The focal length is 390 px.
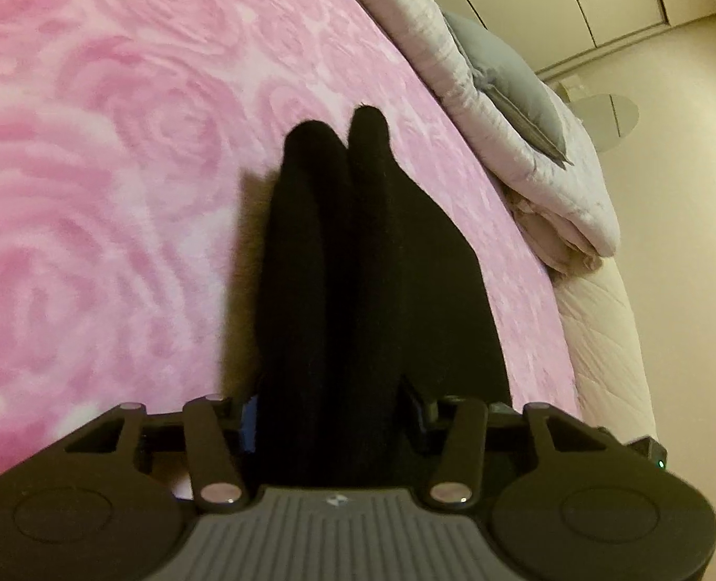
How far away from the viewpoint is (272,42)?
0.277m

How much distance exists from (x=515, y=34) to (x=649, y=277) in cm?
149.4

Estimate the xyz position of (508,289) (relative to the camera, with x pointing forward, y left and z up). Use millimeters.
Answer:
(684, -275, 1)

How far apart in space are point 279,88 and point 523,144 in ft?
2.580

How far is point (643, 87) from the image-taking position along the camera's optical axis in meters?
1.532

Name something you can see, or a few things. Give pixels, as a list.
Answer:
- black garment (344,293)

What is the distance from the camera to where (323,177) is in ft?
0.537

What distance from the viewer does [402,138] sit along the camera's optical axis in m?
0.468

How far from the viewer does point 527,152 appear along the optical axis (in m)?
0.866

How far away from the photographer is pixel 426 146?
555 millimetres

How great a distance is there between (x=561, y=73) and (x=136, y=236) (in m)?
2.524

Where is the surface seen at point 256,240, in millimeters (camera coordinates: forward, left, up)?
(178, 47, 24)

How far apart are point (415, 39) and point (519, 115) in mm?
349

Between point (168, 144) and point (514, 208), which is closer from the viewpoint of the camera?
point (168, 144)

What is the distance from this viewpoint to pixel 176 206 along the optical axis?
0.144 m

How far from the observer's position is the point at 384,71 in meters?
0.514

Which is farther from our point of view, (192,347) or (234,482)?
(192,347)

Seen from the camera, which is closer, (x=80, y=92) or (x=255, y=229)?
(x=80, y=92)
